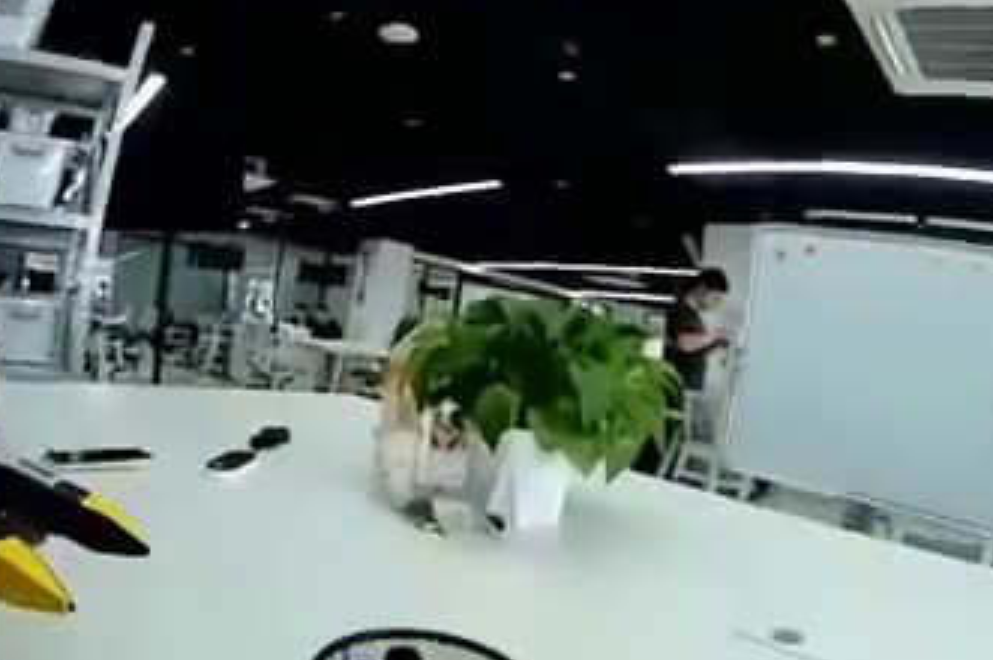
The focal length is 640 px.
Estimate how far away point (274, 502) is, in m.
0.772
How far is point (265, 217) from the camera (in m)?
5.658
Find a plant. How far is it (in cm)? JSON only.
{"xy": [562, 373], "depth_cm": 73.5}
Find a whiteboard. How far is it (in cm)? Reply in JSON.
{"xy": [895, 349], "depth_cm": 115.7}
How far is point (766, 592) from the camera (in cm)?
66.4
